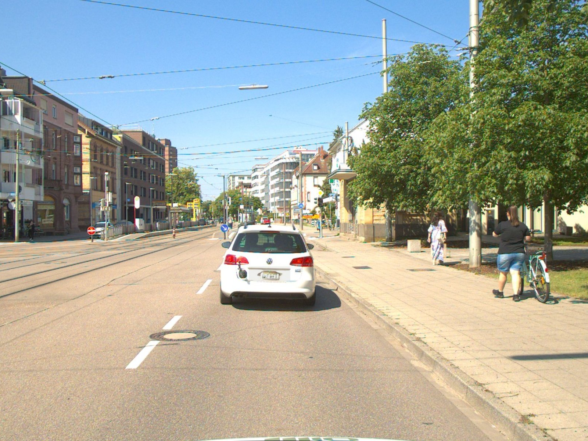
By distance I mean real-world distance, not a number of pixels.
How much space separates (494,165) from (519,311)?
23.9 ft

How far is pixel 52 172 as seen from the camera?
63.6 meters

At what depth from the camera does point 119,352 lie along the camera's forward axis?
6.86 meters

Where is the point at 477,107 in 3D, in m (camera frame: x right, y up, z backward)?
(5.40, 3.16, -17.58)

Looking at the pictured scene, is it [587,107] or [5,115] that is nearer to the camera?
[587,107]

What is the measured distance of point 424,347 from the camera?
6924 mm

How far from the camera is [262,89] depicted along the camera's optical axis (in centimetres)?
3479

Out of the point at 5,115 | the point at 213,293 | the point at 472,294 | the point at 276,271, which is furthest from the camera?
the point at 5,115

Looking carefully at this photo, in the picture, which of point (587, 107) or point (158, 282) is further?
point (587, 107)

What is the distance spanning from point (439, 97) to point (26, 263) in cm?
1895

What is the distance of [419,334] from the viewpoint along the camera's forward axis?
7.57 m

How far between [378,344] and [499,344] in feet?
4.80

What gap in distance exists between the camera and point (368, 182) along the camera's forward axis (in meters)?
28.9

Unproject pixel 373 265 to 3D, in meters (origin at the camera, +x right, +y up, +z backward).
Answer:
(2.52, -1.38, -18.95)

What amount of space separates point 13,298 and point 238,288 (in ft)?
18.7

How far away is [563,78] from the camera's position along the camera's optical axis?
16.5 meters

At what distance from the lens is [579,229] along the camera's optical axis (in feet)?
121

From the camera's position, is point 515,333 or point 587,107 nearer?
point 515,333

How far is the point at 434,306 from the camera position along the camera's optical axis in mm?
9801

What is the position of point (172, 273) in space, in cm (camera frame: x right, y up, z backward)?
(-357, -149, -1729)

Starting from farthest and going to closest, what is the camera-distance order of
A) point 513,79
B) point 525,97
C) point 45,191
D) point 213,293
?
point 45,191
point 513,79
point 525,97
point 213,293

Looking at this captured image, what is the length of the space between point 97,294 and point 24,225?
48103 millimetres

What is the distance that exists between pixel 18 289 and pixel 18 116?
1678 inches
